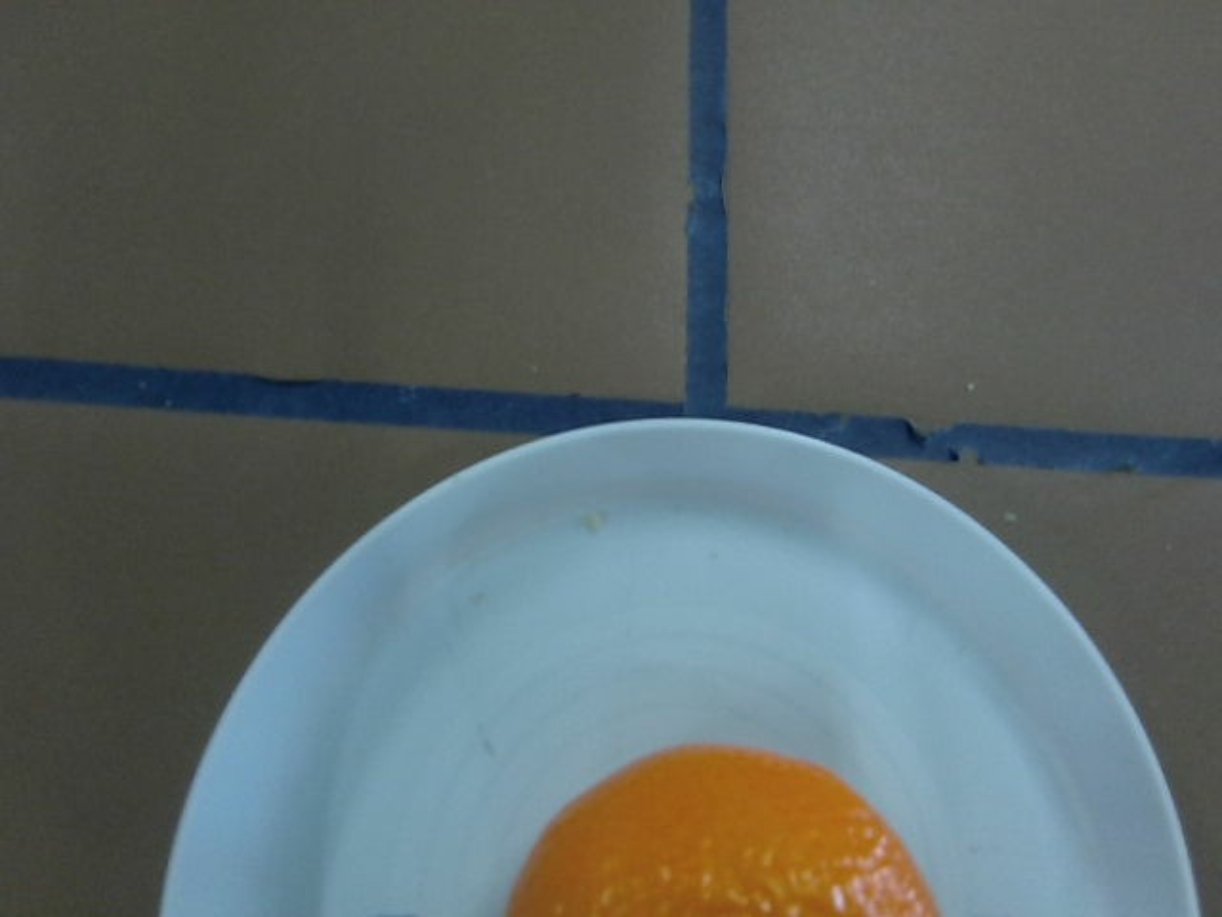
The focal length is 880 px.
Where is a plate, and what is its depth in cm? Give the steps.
Pixel: (384, 633)
Endpoints: (251, 668), (1108, 668)
Size in the image = 1108 - 251 = 857 px
Actual size ~ 16.7 cm
Distance = focal length * actual size / size in the image = 880 * 16.7 / 857 = 17.1 cm
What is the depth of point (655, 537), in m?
0.190
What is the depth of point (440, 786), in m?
0.179
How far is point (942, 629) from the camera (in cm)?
18.8
